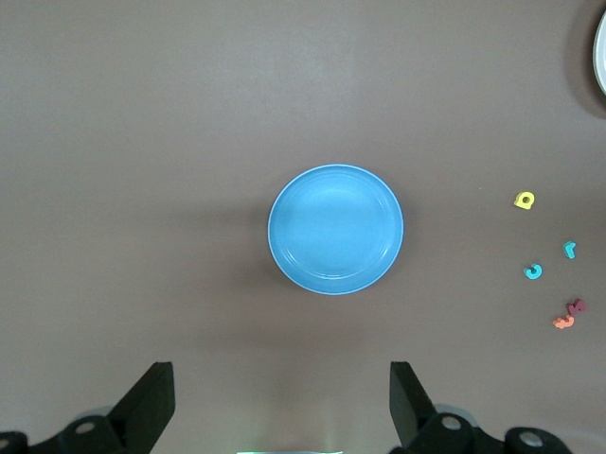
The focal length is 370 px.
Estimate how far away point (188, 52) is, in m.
0.490
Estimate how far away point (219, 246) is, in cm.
56.1
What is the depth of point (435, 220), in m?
0.560
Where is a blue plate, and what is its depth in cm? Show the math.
Position in the image: (335, 229)
Opposite edges: (268, 229), (403, 229)
Size in pixels = 403 − 268 = 135 px
True size ≈ 19.8 cm
Depth = focal length × true size / size in pixels = 370 × 19.8 / 135 = 54.3 cm
